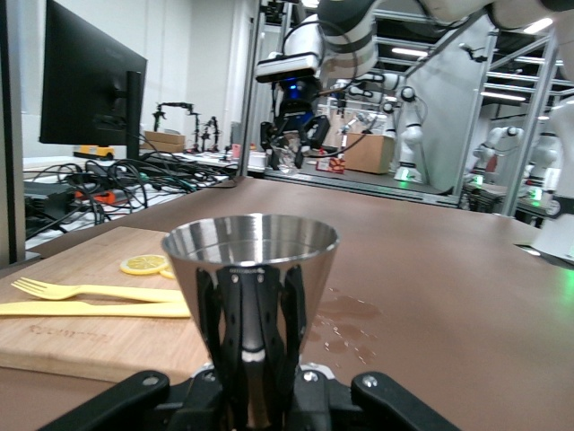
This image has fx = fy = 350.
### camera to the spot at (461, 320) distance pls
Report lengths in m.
Its depth is about 0.439m.

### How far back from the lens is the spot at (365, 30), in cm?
Around 56.7cm.

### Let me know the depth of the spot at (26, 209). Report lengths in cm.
Approximately 52.9cm.

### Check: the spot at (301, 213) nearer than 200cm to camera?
yes

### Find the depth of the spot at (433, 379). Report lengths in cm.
Estimated at 31.3cm.

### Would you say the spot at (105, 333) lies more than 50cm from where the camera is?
no

